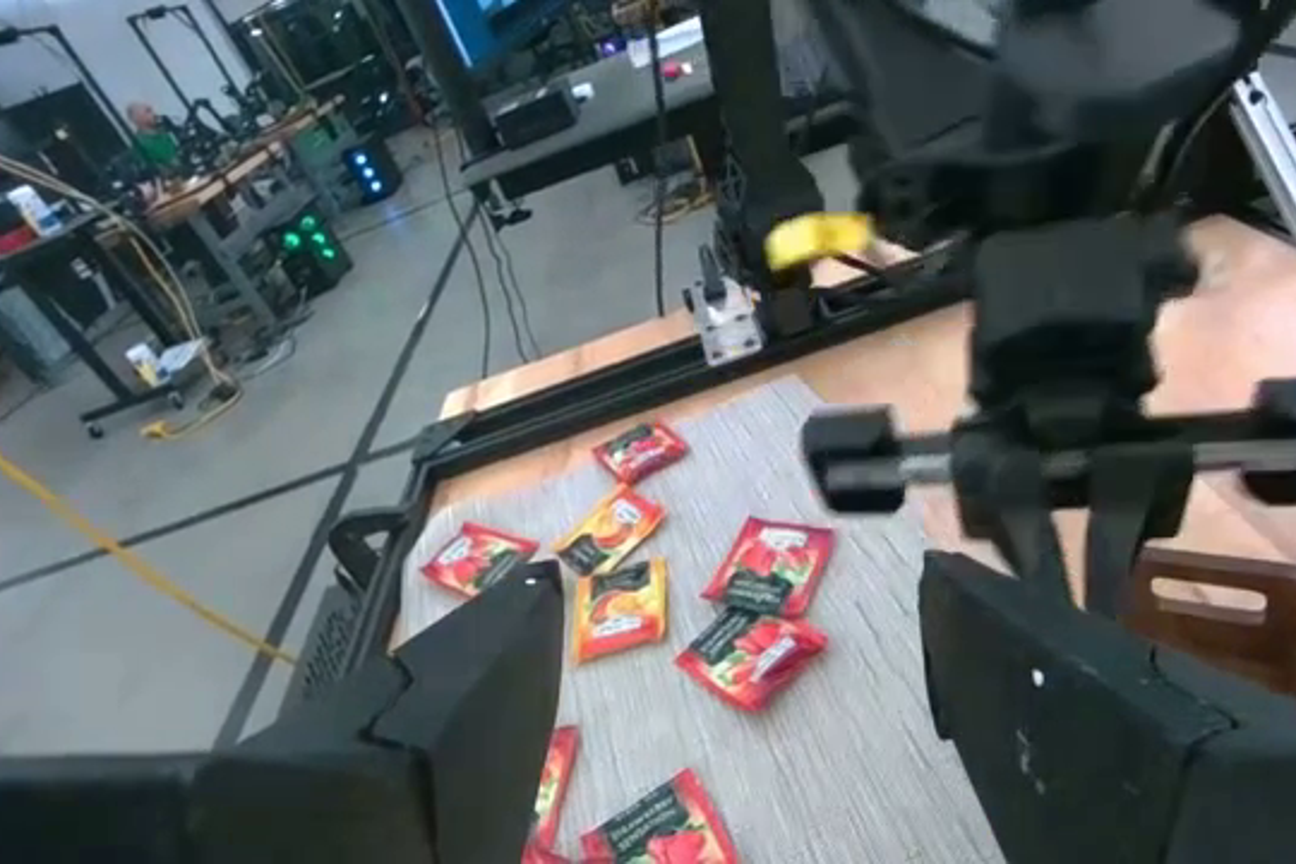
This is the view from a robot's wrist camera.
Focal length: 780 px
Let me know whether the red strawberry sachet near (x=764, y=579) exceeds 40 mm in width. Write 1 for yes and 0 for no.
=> 1
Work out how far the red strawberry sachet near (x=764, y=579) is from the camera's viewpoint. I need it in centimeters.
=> About 47.7 cm.
